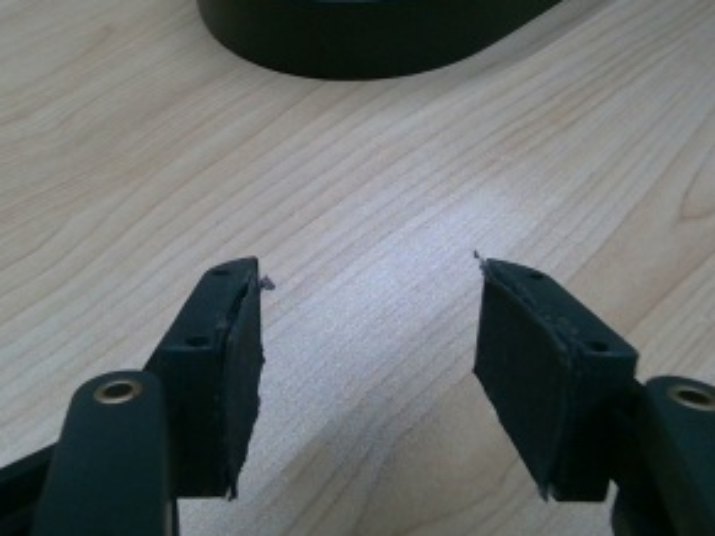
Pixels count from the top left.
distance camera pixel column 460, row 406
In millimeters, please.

131

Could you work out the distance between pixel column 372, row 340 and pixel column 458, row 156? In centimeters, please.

7.3

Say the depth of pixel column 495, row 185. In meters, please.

0.170

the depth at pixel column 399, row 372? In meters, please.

0.136

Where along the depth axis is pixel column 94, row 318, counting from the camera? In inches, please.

5.8

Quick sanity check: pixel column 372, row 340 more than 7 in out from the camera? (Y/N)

N

